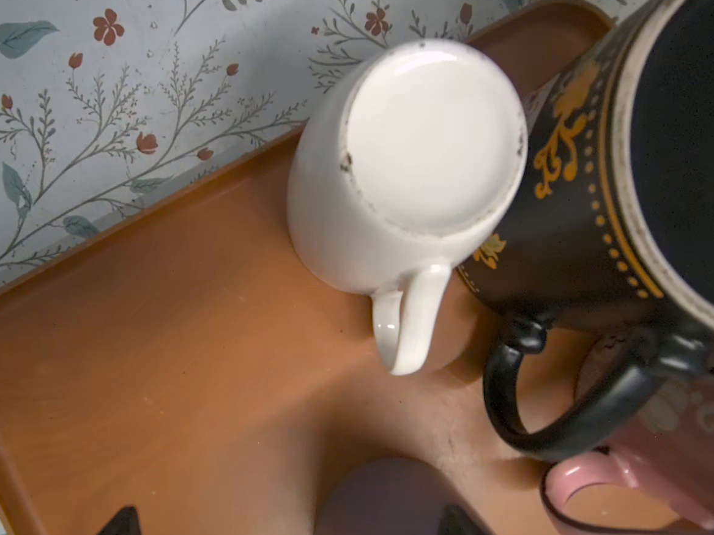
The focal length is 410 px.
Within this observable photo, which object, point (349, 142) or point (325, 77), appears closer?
point (349, 142)

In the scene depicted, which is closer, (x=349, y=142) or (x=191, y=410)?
(x=349, y=142)

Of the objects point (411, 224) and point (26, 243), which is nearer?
point (411, 224)

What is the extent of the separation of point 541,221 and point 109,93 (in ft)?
0.695

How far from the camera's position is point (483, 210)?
124 millimetres

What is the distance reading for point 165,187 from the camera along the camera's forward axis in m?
0.208

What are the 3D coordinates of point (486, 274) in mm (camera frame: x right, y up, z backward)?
(56, -4, -202)

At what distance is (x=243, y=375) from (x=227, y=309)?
34 millimetres

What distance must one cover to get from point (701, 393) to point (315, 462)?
0.162 m

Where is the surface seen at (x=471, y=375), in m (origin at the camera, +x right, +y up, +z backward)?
(0.058, -0.054, -0.229)

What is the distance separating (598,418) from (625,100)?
9.2 cm

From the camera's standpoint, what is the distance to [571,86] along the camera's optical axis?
14.4 centimetres

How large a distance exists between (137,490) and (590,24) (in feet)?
1.065

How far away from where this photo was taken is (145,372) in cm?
19.8

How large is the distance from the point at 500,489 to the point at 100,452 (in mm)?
213

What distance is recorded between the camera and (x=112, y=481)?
0.192 m

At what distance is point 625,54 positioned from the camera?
124 mm

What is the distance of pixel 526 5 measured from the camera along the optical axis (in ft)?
0.763

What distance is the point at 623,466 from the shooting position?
209 millimetres

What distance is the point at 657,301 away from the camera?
0.413ft

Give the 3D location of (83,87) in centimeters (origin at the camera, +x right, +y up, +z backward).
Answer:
(-14.6, 8.9, -20.3)
